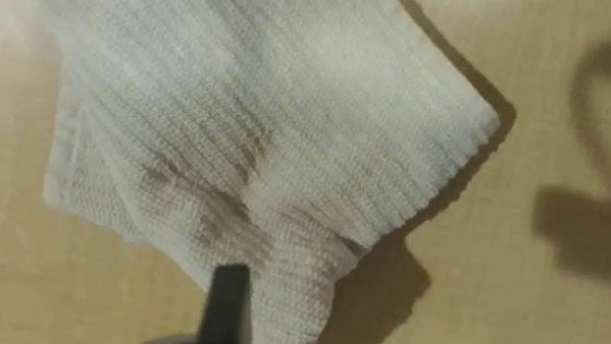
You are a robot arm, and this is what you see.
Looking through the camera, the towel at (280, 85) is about 29 cm away.
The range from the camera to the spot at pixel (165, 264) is 33 cm.
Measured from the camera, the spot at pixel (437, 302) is 33 cm away.
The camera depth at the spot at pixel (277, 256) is 28 cm.
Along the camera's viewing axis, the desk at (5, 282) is 34 cm out.
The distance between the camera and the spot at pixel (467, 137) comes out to 29 cm.
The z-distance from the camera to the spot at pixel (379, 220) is 29 cm.
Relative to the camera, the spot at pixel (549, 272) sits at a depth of 33 cm.
